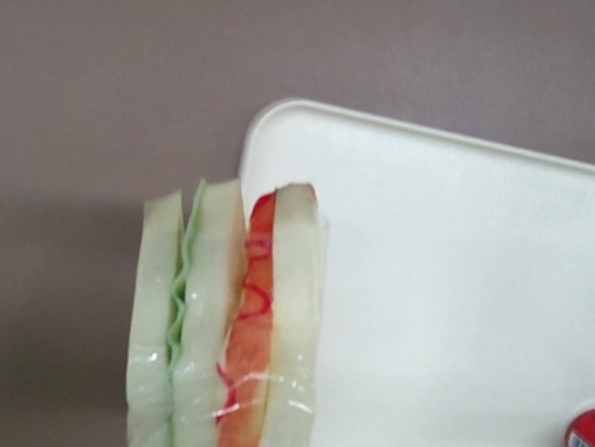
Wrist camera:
Point column 265, row 433 lies at roughly 113 millimetres from the camera.
Checking the tray at pixel column 498, row 331 against the sandwich at pixel column 228, row 357, the farther from the camera turns out to be the tray.
In this image, the depth of point column 177, row 446 is roughly 112 millimetres.
From the lens, point column 163, row 151 is about 369 millimetres away.
